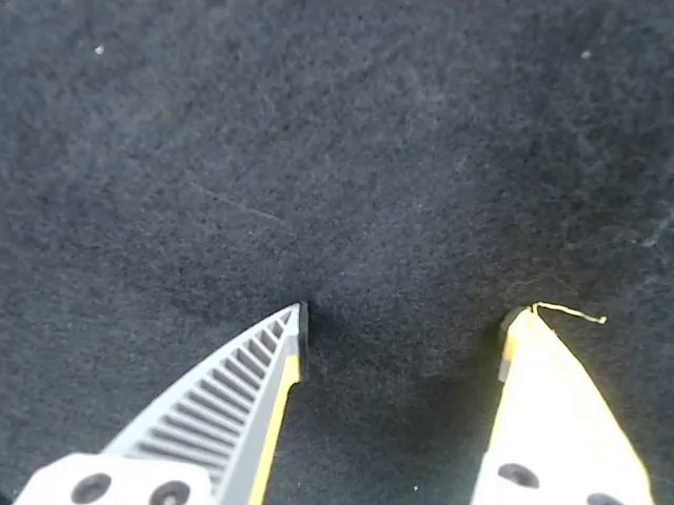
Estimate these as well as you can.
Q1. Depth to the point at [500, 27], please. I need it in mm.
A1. Approximately 110 millimeters.

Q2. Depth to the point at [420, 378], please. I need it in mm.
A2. Approximately 145 millimeters.

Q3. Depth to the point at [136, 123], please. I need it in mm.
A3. Approximately 133 millimeters.

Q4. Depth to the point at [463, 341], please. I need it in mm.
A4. Approximately 138 millimeters.

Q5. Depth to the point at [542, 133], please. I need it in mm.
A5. Approximately 117 millimeters.

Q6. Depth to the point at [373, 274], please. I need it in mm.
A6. Approximately 135 millimeters.

